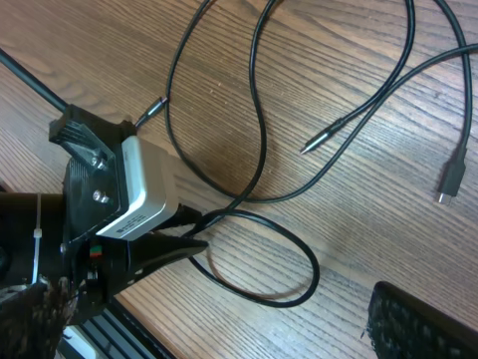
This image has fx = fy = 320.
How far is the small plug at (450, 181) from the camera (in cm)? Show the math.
Real size ≈ 4.1 cm
Edges: (443, 203), (461, 149)
Size in pixels = √((461 − 443)² + (203 − 149)²) = 57 px
Distance = focal length × real size / size in pixels = 320 × 4.1 / 57 = 23.0 cm
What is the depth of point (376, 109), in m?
0.254
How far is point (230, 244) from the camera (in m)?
0.320
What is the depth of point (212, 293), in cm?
33.3
